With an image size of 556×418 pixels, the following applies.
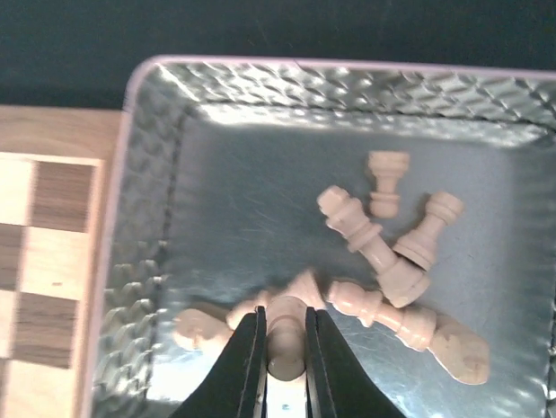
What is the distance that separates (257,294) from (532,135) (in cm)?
13.6

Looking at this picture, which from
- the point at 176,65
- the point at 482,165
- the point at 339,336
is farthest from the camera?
the point at 482,165

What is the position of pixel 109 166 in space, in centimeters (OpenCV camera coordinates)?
(-7.4, -1.8, 15.2)

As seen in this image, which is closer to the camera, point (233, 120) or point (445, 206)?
point (445, 206)

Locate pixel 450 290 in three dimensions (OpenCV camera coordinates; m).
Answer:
(0.073, 0.035, 0.149)

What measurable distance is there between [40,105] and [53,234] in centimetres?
7.9

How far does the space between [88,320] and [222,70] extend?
11.8 centimetres

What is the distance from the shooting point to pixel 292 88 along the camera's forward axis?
0.463 ft

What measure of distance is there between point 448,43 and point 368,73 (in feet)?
0.22

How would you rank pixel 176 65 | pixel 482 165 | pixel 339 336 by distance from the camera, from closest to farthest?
pixel 339 336 < pixel 176 65 < pixel 482 165

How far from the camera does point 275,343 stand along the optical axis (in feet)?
0.27

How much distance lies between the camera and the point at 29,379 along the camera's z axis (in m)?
0.15

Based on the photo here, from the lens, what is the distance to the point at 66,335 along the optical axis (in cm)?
15.0

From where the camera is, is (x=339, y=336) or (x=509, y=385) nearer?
(x=339, y=336)

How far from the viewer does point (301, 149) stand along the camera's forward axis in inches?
6.38

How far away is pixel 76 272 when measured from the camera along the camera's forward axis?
0.15 m

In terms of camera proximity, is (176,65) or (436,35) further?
(436,35)

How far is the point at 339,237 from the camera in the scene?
0.16m

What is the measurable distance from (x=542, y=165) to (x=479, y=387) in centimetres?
9.6

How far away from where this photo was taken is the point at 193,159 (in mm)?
169

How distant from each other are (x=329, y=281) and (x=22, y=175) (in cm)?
14.8

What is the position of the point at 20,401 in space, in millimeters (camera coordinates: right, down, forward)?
(-113, 84, 152)

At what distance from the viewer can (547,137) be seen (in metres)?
0.15
